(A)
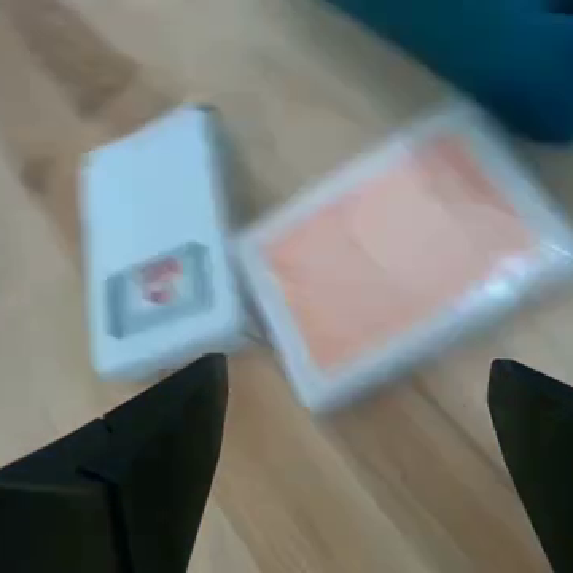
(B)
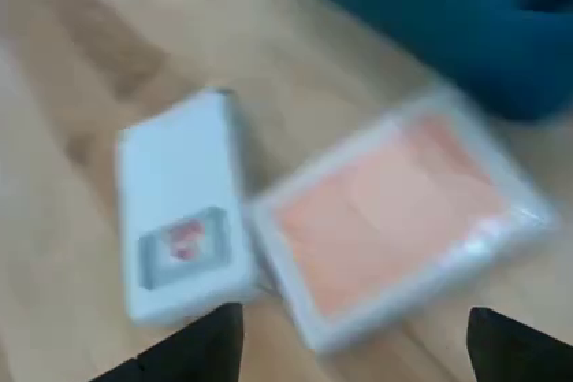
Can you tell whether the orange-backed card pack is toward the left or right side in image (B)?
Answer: right
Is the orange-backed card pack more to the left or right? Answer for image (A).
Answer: right
